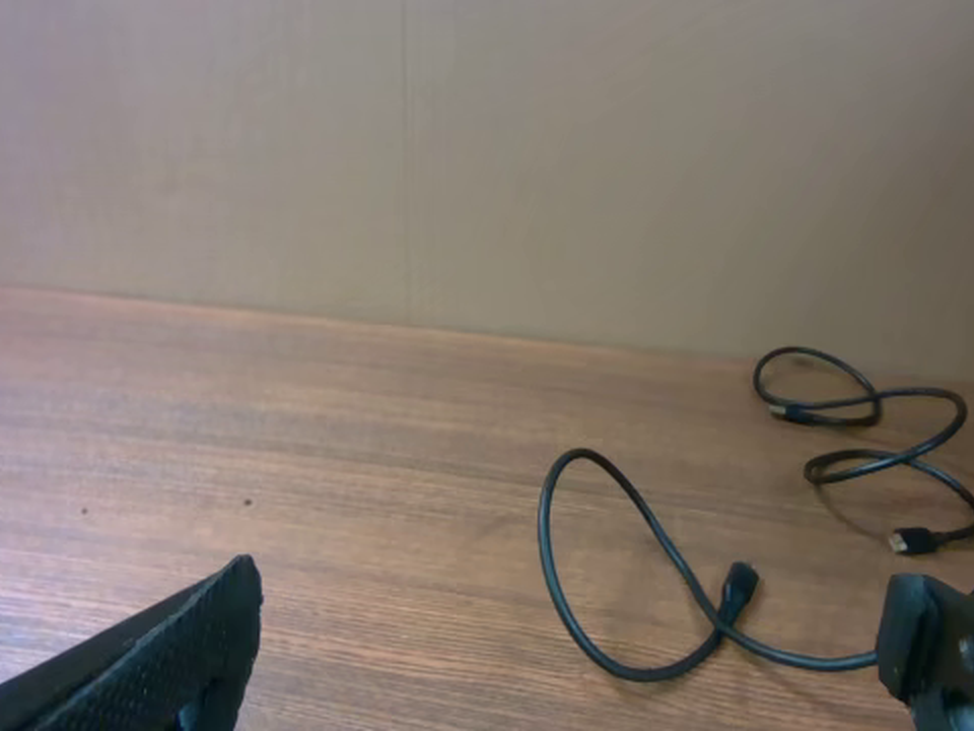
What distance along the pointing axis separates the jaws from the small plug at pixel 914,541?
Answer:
24.2 cm
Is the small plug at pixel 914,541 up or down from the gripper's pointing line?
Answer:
Down
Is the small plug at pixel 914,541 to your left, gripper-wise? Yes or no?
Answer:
No
